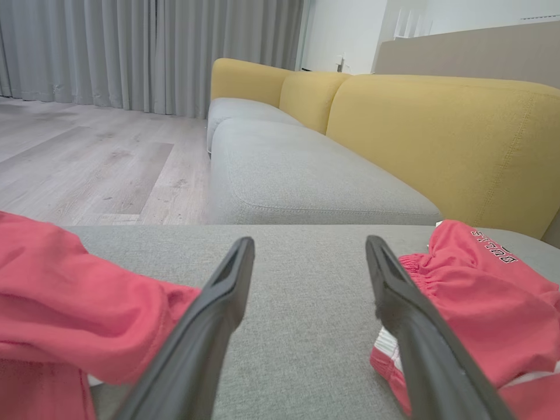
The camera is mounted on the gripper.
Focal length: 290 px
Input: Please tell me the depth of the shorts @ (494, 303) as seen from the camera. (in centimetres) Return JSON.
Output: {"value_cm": 19.5}
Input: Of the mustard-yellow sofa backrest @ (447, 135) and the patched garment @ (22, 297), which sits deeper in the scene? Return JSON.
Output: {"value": "mustard-yellow sofa backrest"}
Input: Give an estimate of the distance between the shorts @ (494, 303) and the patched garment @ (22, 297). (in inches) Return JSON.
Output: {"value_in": 11.7}
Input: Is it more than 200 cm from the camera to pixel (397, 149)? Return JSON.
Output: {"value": false}
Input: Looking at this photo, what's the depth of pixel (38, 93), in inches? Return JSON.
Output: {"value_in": 117.6}
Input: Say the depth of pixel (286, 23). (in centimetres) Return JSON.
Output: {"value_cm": 322.3}
